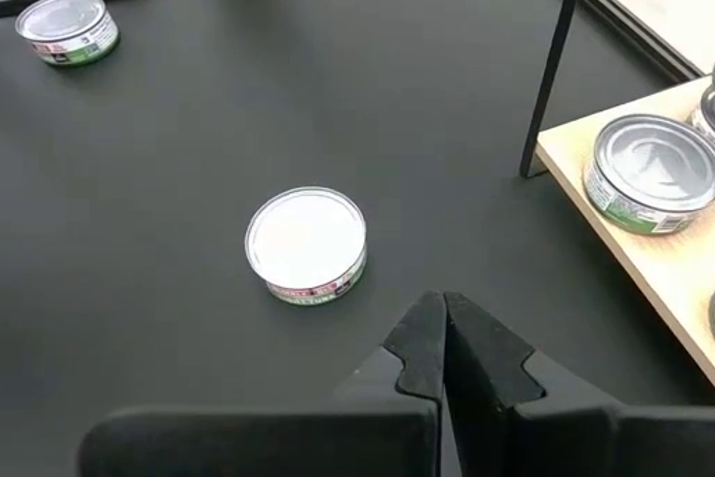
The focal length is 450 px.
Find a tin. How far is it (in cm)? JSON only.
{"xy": [306, 232], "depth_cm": 32.9}
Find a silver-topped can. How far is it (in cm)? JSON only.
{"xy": [655, 178], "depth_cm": 29.7}
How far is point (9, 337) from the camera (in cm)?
31.7
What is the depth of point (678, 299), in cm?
28.5
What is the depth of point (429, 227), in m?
0.368
